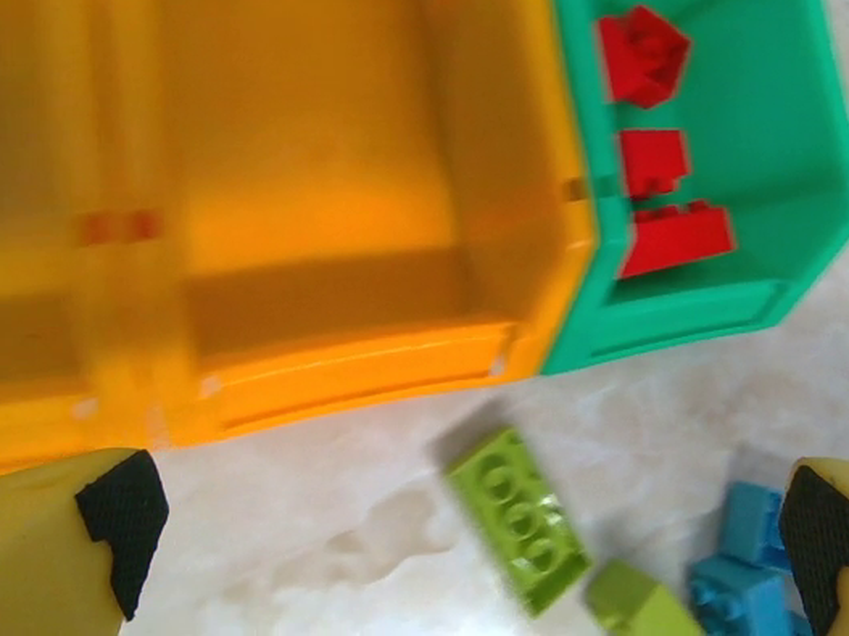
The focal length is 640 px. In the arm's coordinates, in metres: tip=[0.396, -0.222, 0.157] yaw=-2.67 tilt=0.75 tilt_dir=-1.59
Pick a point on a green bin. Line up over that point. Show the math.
Green bin: at (799, 73)
Going straight down, the gripper lands at: (302, 422)
Offset right in the image ~ 0.166 m
Offset up in the image ~ 0.131 m
Image right, in the arm's axes = (cos(yaw), sin(yaw)) = (cos(-2.67), sin(-2.67)) = (-0.891, -0.454)
Image up, in the arm's axes = (-sin(yaw), cos(yaw)) = (0.454, -0.891)
Move = offset right * image right + offset up * image up = 0.166 * (-0.891, -0.454) + 0.131 * (0.454, -0.891) = (-0.088, -0.192) m
New position = tip + move = (0.396, -0.222) + (-0.088, -0.192) = (0.308, -0.414) m
Length of the move = sqrt((-0.088)**2 + (-0.192)**2) = 0.211 m
Lined up to begin with (within 0.02 m)? 0.211 >= 0.02, so no
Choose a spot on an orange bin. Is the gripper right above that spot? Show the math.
Orange bin: at (347, 364)
Going straight down, the gripper lands at: (302, 422)
Offset right in the image ~ 0.004 m
Offset up in the image ~ 0.019 m
Image right, in the arm's axes = (cos(yaw), sin(yaw)) = (cos(-2.67), sin(-2.67)) = (-0.891, -0.454)
Image up, in the arm's axes = (-sin(yaw), cos(yaw)) = (0.454, -0.891)
Move = offset right * image right + offset up * image up = 0.004 * (-0.891, -0.454) + 0.019 * (0.454, -0.891) = (0.005, -0.019) m
New position = tip + move = (0.396, -0.222) + (0.005, -0.019) = (0.401, -0.241) m
Length of the move = sqrt(0.005**2 + (-0.019)**2) = 0.01965 m
Lined up (within 0.02 m)? 0.01965 < 0.02, so yes
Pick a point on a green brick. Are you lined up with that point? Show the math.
Green brick: at (516, 519)
Going straight down, the gripper lands at: (302, 422)
Offset right in the image ~ 0.079 m
Offset up in the image ~ -0.036 m
Image right, in the arm's axes = (cos(yaw), sin(yaw)) = (cos(-2.67), sin(-2.67)) = (-0.891, -0.454)
Image up, in the arm's axes = (-sin(yaw), cos(yaw)) = (0.454, -0.891)
Move = offset right * image right + offset up * image up = 0.079 * (-0.891, -0.454) + (-0.036) * (0.454, -0.891) = (-0.087, -0.004) m
New position = tip + move = (0.396, -0.222) + (-0.087, -0.004) = (0.309, -0.226) m
Length of the move = sqrt((-0.087)**2 + (-0.004)**2) = 0.087 m
Lined up (within 0.02 m)? 0.087 >= 0.02, so no
